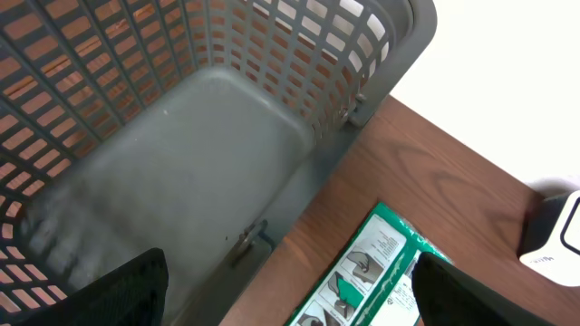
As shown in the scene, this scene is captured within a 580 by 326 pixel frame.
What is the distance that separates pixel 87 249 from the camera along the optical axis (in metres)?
0.372

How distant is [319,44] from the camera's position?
13.61 inches

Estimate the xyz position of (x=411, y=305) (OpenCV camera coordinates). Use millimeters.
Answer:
(163, 194, 399)

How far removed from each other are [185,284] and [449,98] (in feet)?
1.646

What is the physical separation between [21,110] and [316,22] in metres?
0.311

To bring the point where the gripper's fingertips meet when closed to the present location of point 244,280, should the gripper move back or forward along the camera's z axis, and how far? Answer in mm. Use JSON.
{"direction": "forward", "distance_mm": 63}

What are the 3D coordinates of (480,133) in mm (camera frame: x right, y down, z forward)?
(330, -53, 512)

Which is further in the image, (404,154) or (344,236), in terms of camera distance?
(404,154)

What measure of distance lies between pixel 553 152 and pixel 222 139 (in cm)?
52.2

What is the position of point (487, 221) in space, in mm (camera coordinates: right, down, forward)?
(323, 96, 485)

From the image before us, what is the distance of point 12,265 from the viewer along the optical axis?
0.324 meters

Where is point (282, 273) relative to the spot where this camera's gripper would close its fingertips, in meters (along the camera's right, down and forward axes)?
(-0.013, 0.116, 0.306)

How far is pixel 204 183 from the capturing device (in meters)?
0.430

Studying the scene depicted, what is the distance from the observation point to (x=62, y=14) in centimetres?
26.2

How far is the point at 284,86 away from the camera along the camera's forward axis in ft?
1.490

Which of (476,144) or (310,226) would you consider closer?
(310,226)

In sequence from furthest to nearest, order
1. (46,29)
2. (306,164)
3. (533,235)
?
(533,235)
(46,29)
(306,164)

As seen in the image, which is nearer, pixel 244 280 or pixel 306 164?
pixel 244 280

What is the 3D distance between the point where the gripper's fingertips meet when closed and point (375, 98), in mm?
151

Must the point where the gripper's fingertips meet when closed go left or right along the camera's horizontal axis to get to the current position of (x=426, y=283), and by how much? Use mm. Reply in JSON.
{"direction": "right", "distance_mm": 40}

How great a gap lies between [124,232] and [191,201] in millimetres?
93

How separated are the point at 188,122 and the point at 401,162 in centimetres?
35.9

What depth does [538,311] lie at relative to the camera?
436mm

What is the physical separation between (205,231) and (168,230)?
4.9cm

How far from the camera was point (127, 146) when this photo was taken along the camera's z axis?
0.431 m

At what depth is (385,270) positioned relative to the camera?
0.411m

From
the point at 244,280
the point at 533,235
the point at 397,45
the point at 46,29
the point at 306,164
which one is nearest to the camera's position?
the point at 244,280
